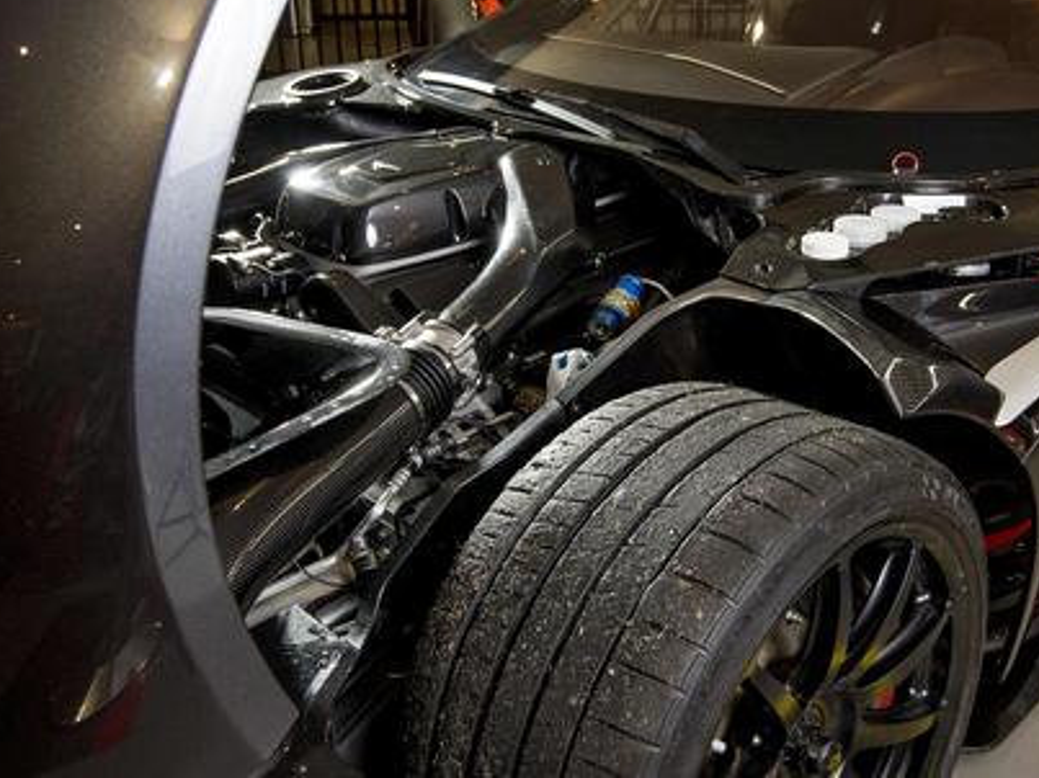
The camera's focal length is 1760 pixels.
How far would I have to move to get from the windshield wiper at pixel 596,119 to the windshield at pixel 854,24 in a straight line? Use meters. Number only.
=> 0.53
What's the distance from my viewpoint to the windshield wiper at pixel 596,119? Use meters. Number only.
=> 2.52
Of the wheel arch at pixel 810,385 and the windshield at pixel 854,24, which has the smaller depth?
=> wheel arch
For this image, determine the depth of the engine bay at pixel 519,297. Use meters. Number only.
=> 2.29
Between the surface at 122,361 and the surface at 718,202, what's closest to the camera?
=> surface at 122,361
